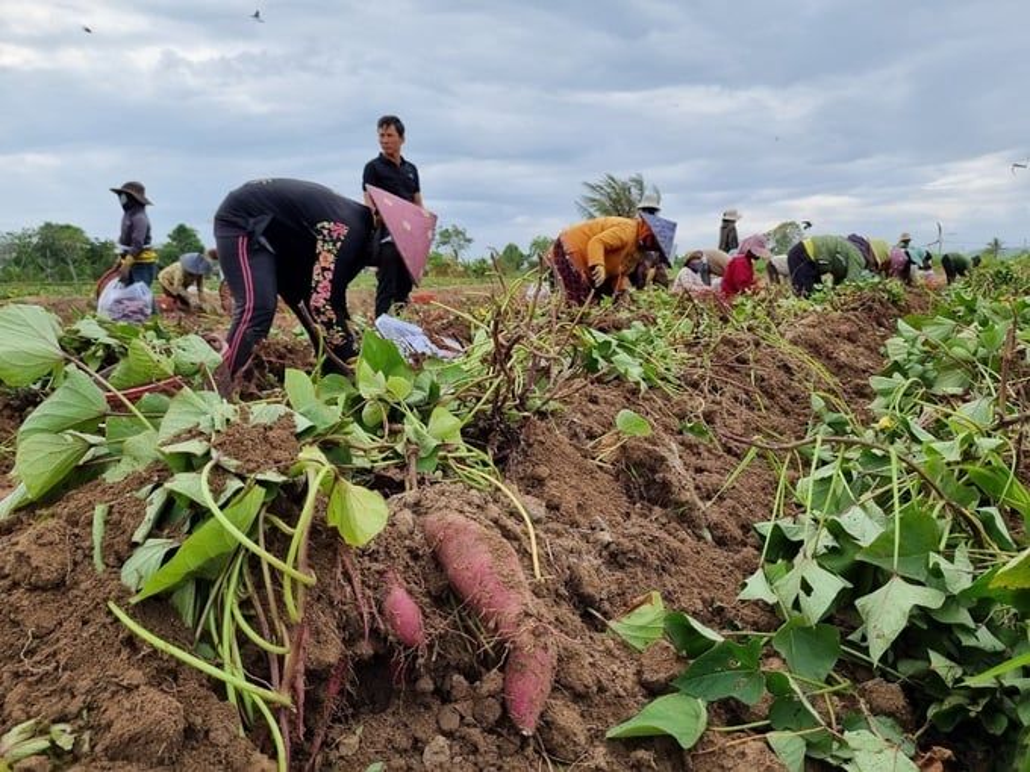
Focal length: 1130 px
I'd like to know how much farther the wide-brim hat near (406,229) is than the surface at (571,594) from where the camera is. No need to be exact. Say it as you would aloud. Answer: one hundred ninety-one centimetres
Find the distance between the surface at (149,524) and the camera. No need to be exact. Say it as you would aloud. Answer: two hundred forty-seven centimetres
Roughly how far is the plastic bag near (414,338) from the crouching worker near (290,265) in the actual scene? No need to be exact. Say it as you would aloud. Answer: seventy-one centimetres
